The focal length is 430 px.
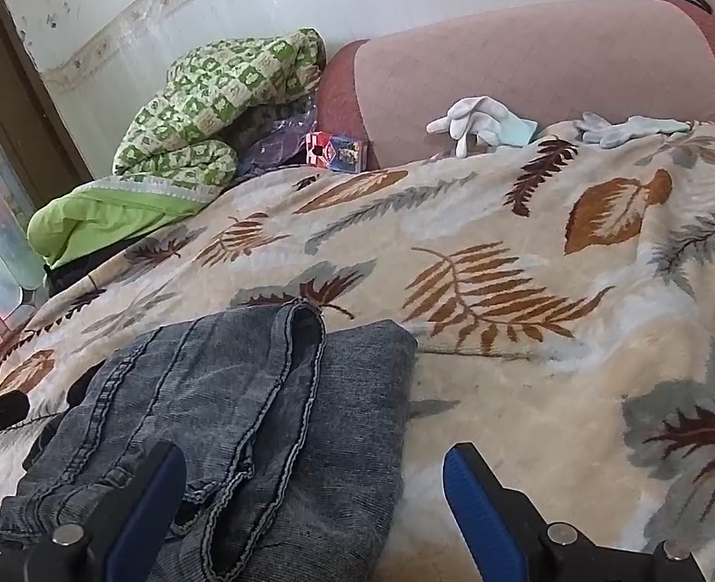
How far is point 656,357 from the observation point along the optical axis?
0.599 ft

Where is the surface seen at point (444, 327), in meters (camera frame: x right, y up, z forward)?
(0.059, -0.024, 0.284)

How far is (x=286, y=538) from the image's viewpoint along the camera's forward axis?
0.147 metres

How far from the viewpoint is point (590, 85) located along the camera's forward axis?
0.530 meters

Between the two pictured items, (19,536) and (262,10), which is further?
(262,10)

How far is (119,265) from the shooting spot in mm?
642

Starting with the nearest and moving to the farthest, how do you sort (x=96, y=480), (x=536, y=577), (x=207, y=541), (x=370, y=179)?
(x=536, y=577), (x=207, y=541), (x=96, y=480), (x=370, y=179)

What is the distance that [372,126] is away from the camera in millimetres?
671

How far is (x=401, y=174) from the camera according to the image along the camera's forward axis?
1.975 feet

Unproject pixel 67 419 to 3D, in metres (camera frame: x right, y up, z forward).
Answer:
(-0.179, -0.077, 0.214)

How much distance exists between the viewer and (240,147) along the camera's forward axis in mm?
781

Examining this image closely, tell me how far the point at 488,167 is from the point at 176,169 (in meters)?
0.525

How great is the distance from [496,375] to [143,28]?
1.225 m

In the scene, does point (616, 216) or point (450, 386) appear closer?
point (450, 386)

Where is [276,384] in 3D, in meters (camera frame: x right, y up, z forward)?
(-0.045, -0.052, 0.234)

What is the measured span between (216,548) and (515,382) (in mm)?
183

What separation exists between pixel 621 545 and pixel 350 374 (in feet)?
0.549

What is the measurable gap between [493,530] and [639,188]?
431 mm

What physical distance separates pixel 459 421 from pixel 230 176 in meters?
0.638

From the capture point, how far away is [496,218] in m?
0.405

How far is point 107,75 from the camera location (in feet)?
3.367

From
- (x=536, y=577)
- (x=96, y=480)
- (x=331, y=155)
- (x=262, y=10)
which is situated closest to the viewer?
(x=536, y=577)
